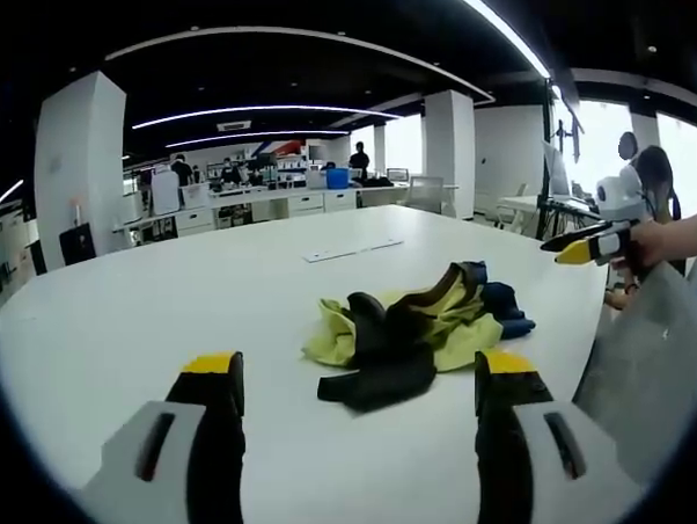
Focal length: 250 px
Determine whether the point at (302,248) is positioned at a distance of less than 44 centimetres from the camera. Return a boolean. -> false
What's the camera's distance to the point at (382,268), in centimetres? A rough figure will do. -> 54 centimetres
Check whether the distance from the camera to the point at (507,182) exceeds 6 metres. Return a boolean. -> false
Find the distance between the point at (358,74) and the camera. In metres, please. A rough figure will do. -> 3.15 metres
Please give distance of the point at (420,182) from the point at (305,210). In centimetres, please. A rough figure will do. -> 153 centimetres
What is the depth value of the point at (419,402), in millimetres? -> 208 millimetres
